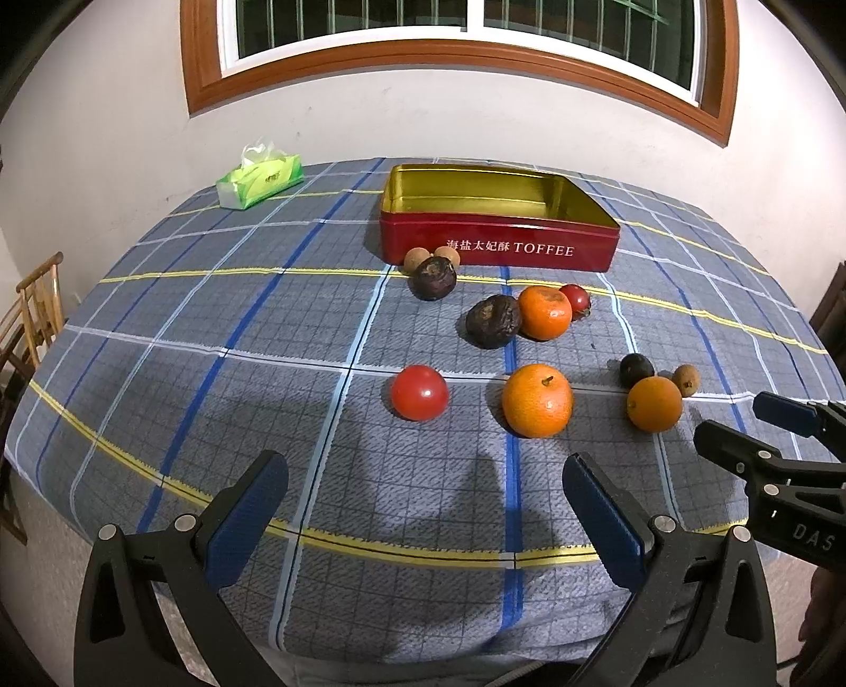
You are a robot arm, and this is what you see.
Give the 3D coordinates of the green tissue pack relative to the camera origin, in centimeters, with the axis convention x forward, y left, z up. (41.7, 25.6, 29.6)
